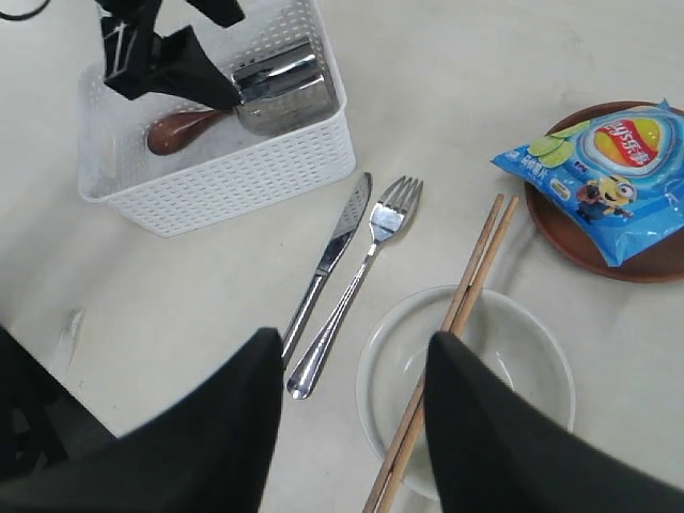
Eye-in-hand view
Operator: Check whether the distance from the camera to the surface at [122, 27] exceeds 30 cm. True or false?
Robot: True.
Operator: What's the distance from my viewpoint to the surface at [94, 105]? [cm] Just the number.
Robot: 47.5
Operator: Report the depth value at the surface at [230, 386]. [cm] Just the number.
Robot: 8.8
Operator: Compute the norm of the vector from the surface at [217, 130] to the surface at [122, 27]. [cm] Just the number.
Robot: 16.0
